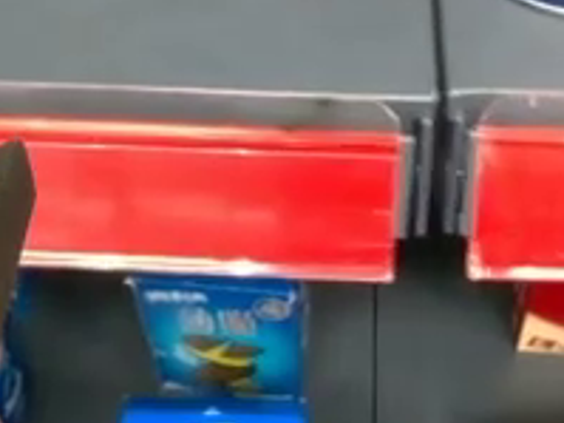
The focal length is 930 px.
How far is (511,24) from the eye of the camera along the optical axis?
0.243 m

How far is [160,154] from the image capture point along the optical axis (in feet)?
0.759

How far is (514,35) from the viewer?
0.789 ft

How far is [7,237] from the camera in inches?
4.50

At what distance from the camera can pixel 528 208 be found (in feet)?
0.759

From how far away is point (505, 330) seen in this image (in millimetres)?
619

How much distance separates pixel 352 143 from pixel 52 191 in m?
0.077

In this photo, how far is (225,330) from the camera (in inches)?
20.97

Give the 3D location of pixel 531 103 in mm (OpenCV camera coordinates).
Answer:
(62, -27, 227)

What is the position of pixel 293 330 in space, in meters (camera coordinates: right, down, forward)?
(0.007, 0.068, 0.528)

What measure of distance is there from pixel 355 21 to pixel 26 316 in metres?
0.453

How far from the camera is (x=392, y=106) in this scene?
0.231 metres

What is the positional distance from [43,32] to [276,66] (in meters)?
0.064

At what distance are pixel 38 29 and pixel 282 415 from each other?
26.9 cm

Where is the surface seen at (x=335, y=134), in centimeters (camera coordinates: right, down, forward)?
(1.3, -1.9, 22.9)

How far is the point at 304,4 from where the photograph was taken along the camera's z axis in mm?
252

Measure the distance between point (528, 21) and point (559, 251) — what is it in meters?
0.062
